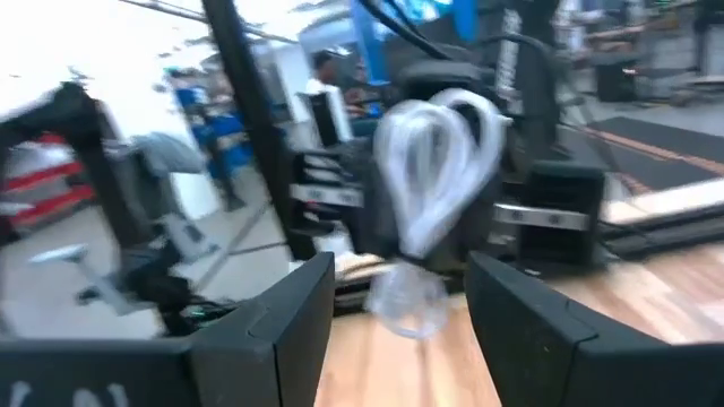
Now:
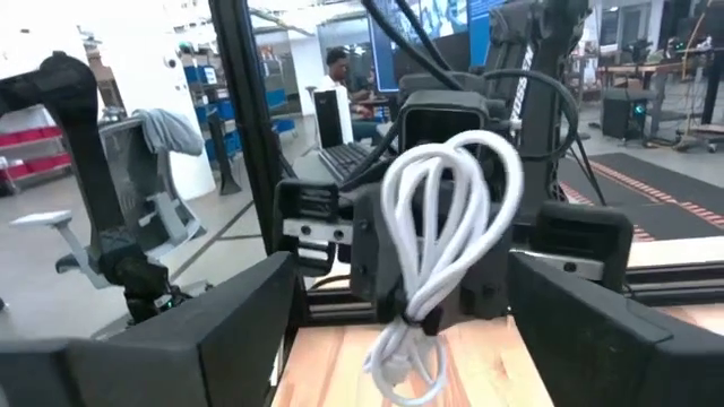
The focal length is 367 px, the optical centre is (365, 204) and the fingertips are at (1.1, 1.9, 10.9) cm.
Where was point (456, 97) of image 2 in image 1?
[447, 67]
